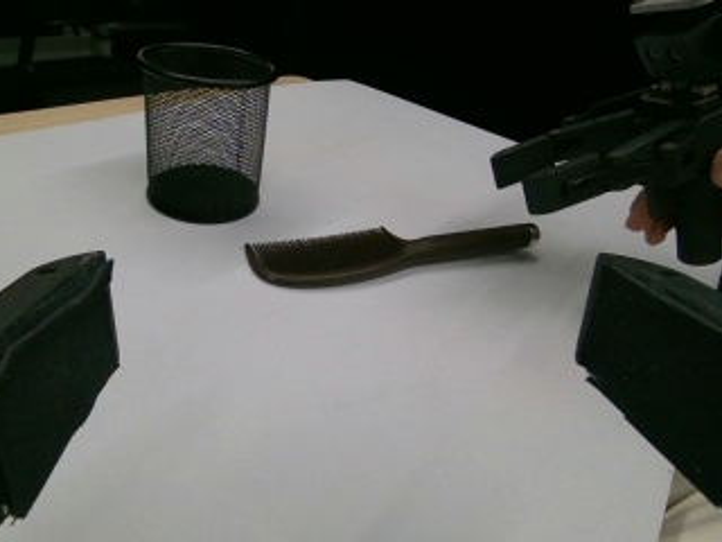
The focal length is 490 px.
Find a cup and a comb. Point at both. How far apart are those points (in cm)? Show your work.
Cup: at (222, 127), depth: about 30.4 cm
Comb: at (344, 258), depth: about 32.1 cm
Gap in the image plane: about 11.1 cm
Depth gap = 32.1 - 30.4 = 1.7 cm
Distance = sqrt(gap in the image plane^2 + depth gap^2) = sqrt(11.1^2 + 1.7^2) = 11.2 cm
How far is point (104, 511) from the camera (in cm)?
17.5
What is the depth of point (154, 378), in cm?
22.7
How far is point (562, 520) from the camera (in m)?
0.201
